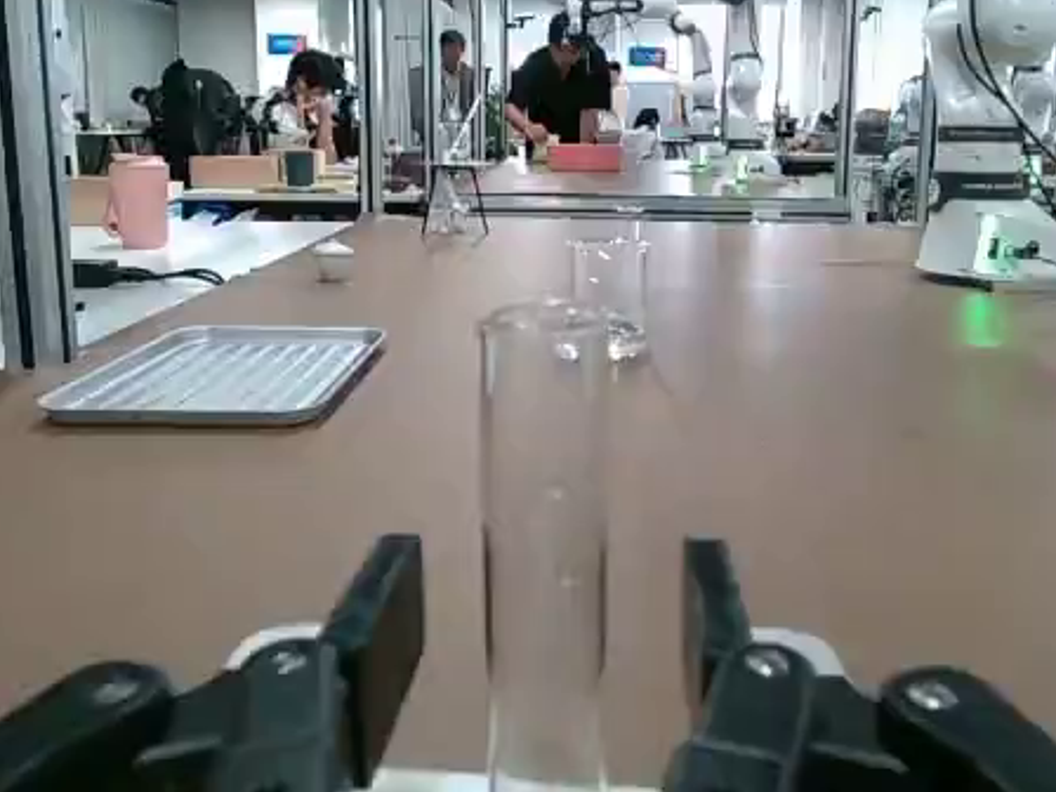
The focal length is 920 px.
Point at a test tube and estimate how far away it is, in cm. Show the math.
Location: (545, 413)
Opposite edges: (484, 566), (607, 567)
Size in pixels = √((607 − 484)² + (567 − 566)²) = 123 px
Actual size ≈ 1.8 cm
Distance = focal length × actual size / size in pixels = 920 × 1.8 / 123 = 13.5 cm
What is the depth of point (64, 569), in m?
0.420
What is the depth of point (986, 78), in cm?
119.6
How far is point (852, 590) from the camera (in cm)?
41.3
